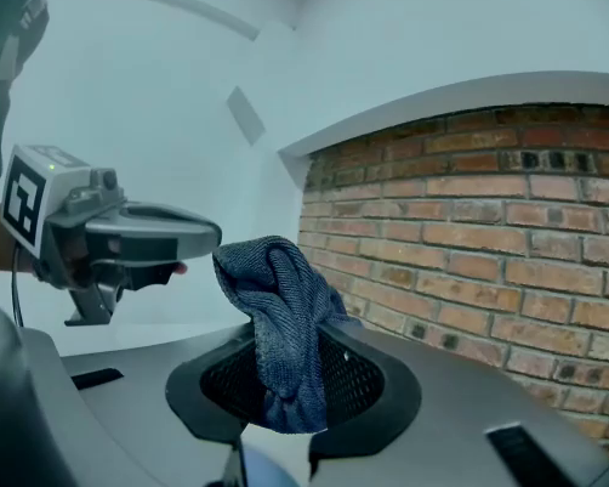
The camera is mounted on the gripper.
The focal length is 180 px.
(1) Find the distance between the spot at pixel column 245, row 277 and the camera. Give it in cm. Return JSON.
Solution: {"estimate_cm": 9.8}
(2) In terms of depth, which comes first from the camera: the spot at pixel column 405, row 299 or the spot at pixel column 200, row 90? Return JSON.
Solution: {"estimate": "spot at pixel column 405, row 299"}
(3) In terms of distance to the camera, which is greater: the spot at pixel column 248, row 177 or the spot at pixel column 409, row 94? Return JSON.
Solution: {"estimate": "spot at pixel column 248, row 177"}
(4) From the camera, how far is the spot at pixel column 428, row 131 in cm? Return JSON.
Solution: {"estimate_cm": 40.6}
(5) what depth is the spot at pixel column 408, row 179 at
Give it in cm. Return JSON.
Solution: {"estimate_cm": 45.7}
